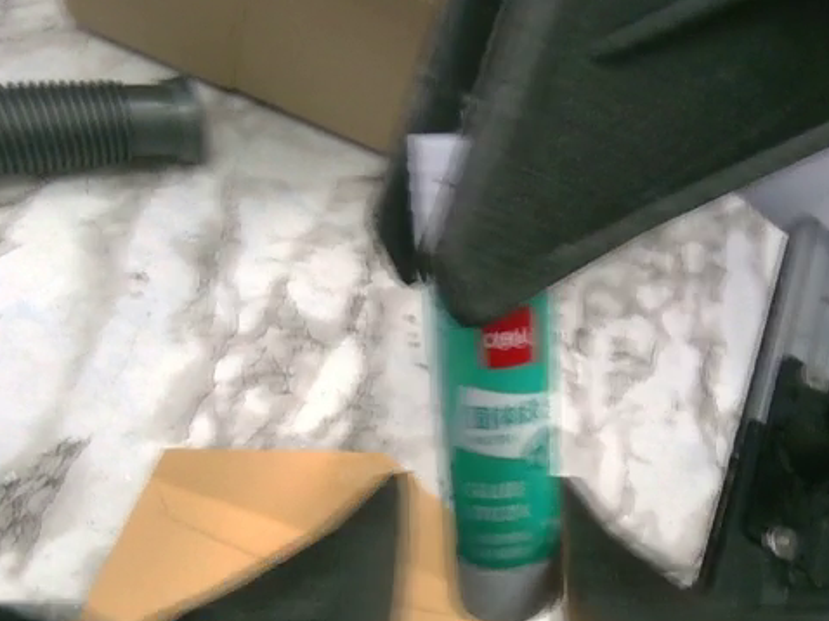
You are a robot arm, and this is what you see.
Question: Align with the black ribbed hose located at <37, 127>: left or right?
Answer: Left for the black ribbed hose located at <37, 127>.

